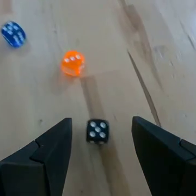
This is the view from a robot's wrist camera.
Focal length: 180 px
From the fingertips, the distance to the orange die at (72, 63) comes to 5.1 cm.
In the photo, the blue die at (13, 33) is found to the left of the gripper.
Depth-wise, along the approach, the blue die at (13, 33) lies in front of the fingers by 5.0 cm.
